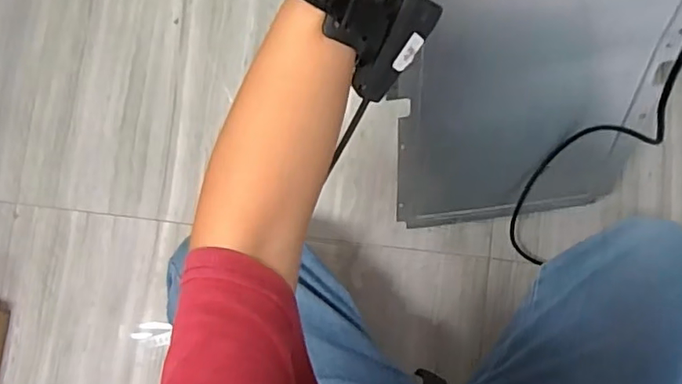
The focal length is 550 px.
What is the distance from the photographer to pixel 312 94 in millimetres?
309

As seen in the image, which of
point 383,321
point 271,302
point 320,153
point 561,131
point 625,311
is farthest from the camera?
point 383,321

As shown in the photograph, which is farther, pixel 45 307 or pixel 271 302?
pixel 45 307

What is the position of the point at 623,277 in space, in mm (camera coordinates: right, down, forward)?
(327, 101, 649)

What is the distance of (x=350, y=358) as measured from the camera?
613 millimetres

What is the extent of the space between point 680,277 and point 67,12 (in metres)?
1.048

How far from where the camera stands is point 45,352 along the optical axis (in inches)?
36.06

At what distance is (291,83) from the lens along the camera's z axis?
30.3cm

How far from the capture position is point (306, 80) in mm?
304

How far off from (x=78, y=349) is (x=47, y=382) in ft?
0.238

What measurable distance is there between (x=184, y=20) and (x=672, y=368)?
35.08 inches

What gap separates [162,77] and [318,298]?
0.540 metres

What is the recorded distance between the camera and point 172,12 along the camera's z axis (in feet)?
3.244

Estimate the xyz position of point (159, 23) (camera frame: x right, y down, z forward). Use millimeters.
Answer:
(-323, -297, 984)

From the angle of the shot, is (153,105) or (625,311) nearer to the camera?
(625,311)

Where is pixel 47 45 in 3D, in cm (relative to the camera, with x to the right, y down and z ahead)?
(-53.5, -26.4, 100.3)

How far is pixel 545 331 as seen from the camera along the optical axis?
0.640 m

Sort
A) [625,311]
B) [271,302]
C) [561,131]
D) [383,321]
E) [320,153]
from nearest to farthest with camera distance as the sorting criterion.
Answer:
1. [271,302]
2. [320,153]
3. [625,311]
4. [561,131]
5. [383,321]

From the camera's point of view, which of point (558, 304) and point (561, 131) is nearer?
point (558, 304)

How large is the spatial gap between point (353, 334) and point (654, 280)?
35.1cm

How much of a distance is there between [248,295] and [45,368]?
818 millimetres

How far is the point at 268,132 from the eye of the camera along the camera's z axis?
30.1 cm

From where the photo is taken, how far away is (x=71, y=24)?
100.4cm
